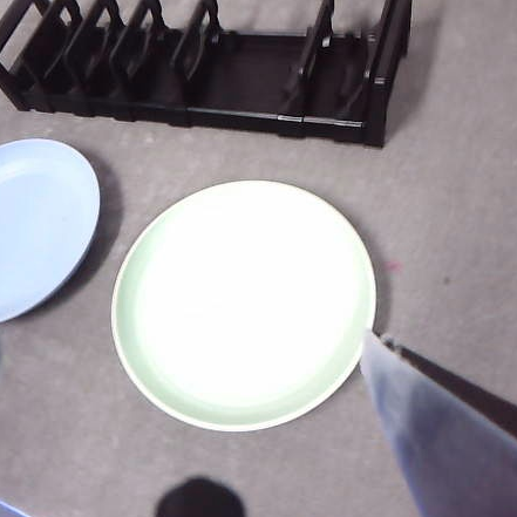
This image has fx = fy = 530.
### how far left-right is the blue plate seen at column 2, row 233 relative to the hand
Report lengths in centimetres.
18.6 centimetres left

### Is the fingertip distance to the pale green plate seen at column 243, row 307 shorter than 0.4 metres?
Yes

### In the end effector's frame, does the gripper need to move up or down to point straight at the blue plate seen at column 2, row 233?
Down

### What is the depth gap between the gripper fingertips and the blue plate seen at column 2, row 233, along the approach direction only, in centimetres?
Approximately 37.3 centimetres

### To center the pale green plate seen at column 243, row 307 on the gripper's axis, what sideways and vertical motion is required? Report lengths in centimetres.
4.0 centimetres right / 12.8 centimetres down

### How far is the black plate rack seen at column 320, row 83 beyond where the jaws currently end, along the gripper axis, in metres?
Approximately 0.396 metres

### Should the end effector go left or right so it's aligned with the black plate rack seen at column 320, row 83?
Right

